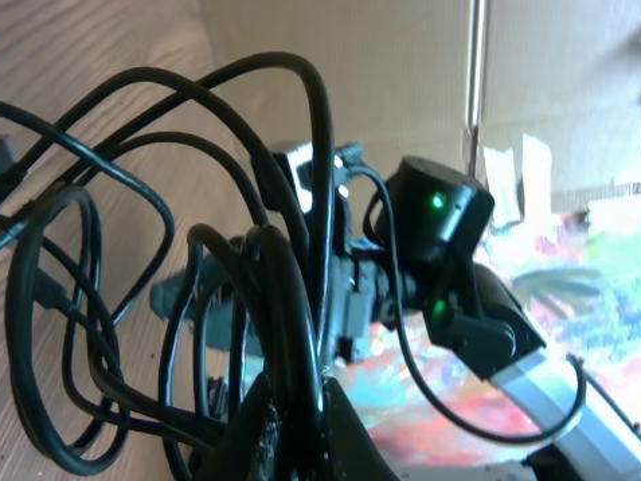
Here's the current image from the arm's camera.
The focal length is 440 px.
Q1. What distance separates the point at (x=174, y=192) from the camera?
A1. 502 millimetres.

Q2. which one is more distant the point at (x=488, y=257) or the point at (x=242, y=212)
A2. The point at (x=488, y=257).

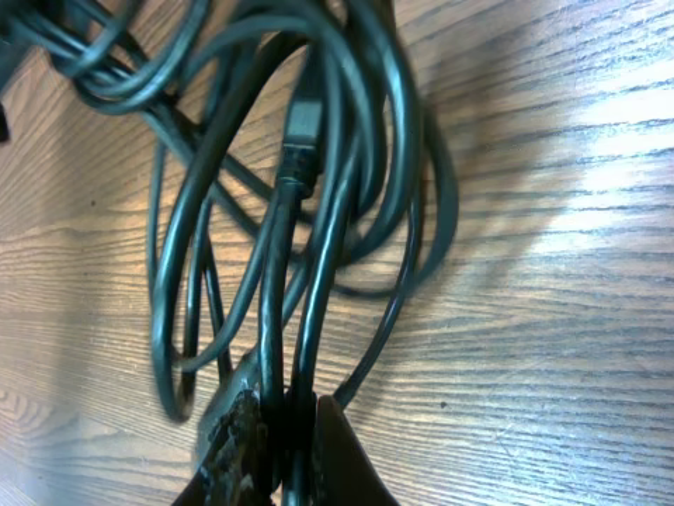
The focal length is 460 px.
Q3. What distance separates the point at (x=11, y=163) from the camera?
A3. 381 millimetres.

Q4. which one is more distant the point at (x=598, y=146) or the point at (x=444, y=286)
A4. The point at (x=444, y=286).

